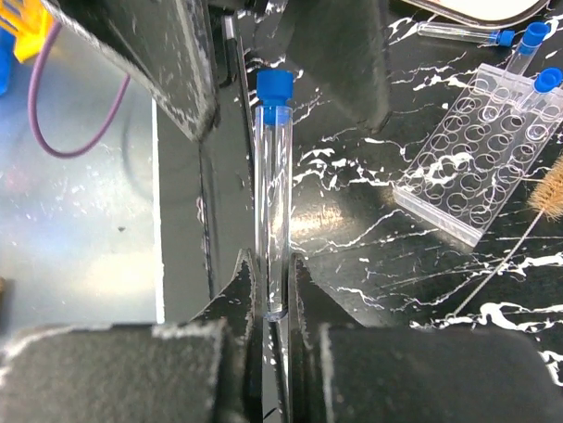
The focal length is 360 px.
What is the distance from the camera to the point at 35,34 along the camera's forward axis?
0.626 meters

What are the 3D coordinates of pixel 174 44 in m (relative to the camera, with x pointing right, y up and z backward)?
(-0.026, 0.041, -0.089)

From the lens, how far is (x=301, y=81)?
1.334ft

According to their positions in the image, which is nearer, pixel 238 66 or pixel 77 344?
pixel 77 344

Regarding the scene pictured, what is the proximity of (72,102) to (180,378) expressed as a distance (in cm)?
63.0

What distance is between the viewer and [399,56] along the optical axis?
1.215ft

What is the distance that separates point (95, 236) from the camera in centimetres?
45.4

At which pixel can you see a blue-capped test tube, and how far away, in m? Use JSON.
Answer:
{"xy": [275, 171], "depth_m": 0.123}

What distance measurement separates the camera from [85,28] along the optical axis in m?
0.111

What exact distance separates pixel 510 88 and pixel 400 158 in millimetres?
102

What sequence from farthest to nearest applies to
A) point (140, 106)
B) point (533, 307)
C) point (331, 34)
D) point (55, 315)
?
point (140, 106)
point (55, 315)
point (533, 307)
point (331, 34)

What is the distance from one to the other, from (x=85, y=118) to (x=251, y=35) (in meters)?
0.275

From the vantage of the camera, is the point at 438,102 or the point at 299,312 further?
the point at 438,102

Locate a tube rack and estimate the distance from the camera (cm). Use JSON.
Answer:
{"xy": [472, 162], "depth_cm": 31.4}

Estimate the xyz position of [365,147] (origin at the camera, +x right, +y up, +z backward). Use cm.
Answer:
(8.2, 6.3, -35.6)

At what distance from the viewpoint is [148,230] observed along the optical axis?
16.68 inches

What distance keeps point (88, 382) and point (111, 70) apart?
1.989 ft

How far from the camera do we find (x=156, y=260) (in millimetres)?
408

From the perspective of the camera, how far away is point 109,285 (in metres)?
0.423
